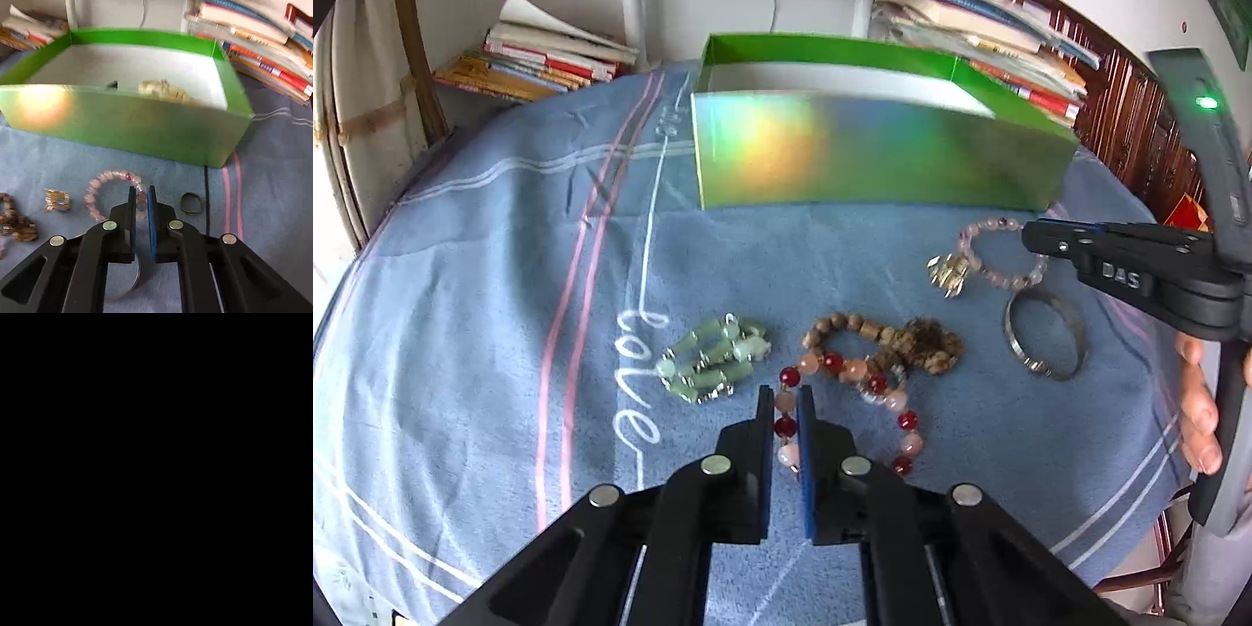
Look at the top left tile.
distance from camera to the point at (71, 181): 0.147 m.
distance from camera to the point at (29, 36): 0.307 m.
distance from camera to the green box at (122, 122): 0.136 m.
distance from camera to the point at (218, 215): 0.140 m.
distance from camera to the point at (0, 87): 0.116 m.
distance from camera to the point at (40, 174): 0.146 m.
